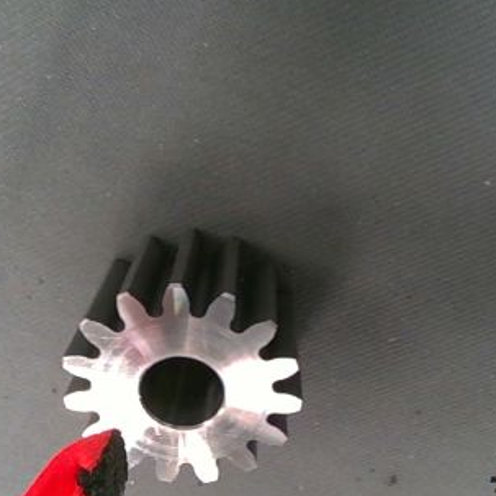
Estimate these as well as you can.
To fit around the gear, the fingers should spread 0.039 meters.
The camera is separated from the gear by 0.114 meters.
